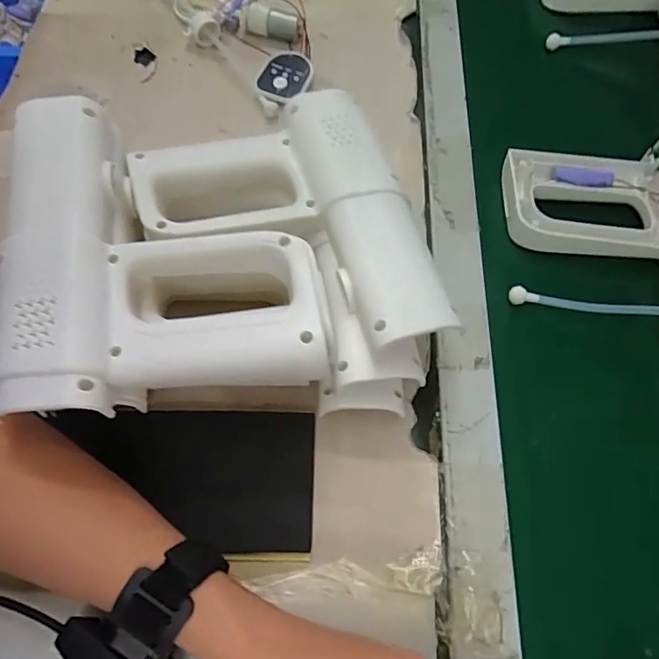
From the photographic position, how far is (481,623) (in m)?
0.309

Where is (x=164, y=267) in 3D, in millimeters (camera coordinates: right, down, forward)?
(-98, -37, 302)

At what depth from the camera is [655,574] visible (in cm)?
43.3

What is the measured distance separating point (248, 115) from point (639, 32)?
400mm

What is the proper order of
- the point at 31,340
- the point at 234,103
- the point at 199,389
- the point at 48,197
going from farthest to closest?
the point at 234,103 > the point at 199,389 > the point at 48,197 > the point at 31,340

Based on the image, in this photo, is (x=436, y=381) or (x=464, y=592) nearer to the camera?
(x=464, y=592)

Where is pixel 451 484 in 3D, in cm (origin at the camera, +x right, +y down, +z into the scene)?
(8.3, 10.6, 34.7)

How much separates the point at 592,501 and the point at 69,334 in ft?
1.470

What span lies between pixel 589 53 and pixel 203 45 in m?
0.392

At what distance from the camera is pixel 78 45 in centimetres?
52.8

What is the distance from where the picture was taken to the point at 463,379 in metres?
0.380

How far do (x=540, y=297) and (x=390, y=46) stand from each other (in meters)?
0.317

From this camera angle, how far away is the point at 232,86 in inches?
20.01

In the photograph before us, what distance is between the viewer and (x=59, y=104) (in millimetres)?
326

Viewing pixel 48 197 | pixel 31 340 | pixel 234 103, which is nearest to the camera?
pixel 31 340

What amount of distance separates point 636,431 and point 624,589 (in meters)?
0.138

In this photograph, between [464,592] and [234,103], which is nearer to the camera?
[464,592]

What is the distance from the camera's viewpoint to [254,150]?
0.375 metres

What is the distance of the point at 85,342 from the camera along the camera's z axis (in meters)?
0.267

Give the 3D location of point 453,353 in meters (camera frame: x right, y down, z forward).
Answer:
(0.093, 0.018, 0.382)

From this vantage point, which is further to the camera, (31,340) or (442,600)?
(442,600)

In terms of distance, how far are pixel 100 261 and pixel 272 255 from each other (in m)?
0.100

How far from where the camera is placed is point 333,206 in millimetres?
343
